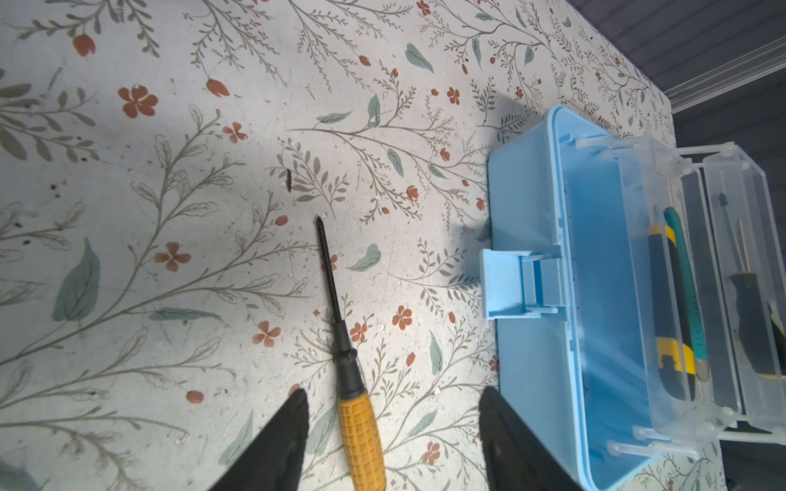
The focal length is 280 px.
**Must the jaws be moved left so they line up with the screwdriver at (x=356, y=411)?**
Yes.

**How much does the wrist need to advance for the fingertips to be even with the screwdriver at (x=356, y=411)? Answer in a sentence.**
In the pointing direction, the distance still to close between the jaws and the screwdriver at (x=356, y=411) is 43 mm.

